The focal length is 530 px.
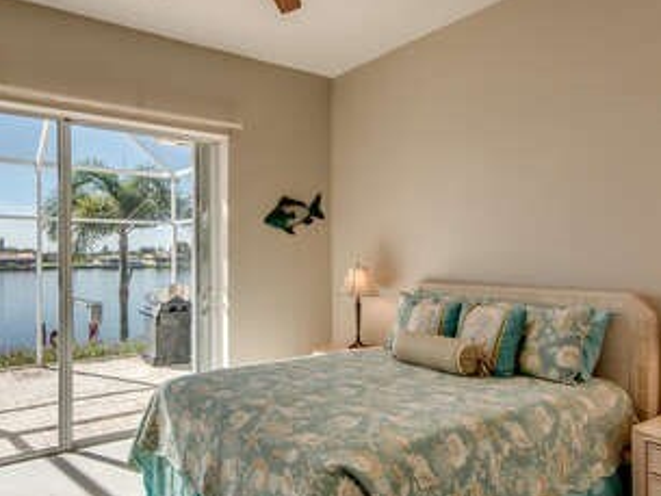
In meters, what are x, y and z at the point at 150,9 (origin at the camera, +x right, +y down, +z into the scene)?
(-1.15, -1.48, 3.35)

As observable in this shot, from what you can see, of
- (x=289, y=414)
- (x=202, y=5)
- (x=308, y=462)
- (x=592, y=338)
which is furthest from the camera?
(x=202, y=5)

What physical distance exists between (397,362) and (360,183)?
6.07 feet

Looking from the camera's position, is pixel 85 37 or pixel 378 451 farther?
pixel 85 37

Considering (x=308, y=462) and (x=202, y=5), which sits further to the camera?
(x=202, y=5)

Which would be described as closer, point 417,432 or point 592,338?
point 417,432

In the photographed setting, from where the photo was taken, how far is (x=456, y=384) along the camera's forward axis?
8.50 feet

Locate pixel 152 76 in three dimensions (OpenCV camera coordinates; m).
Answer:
(-1.25, -1.18, 3.68)

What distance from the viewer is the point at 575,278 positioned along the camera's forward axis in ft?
10.3

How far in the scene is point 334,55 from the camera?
429 centimetres

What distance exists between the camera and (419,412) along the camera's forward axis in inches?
81.5

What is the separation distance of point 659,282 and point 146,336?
3322 millimetres

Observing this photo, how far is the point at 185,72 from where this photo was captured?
152 inches

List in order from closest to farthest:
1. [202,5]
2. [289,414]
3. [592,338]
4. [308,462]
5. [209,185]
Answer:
1. [308,462]
2. [289,414]
3. [592,338]
4. [202,5]
5. [209,185]

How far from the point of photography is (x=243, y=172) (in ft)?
13.7

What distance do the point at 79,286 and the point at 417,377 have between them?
2.31m

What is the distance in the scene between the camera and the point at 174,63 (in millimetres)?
3800

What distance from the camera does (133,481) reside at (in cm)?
290

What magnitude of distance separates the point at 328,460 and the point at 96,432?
8.79ft

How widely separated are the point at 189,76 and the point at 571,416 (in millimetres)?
3208

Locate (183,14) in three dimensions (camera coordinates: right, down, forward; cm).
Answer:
(-96, -148, 343)

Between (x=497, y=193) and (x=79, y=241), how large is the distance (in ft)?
9.05

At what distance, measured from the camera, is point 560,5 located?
3.27 m
